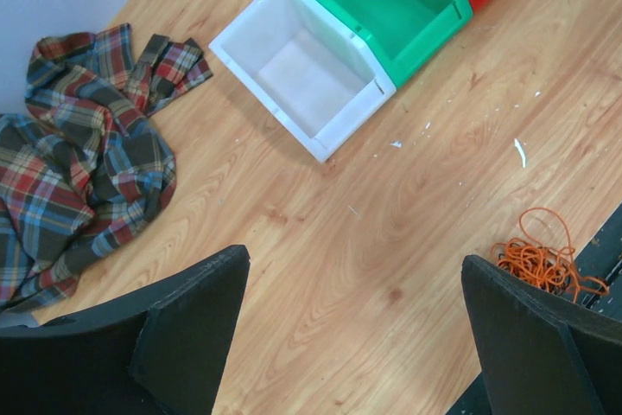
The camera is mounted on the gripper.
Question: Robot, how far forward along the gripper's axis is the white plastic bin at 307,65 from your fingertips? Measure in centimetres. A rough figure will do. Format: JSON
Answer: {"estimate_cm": 37}

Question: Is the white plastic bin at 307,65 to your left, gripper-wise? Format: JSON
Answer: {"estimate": true}

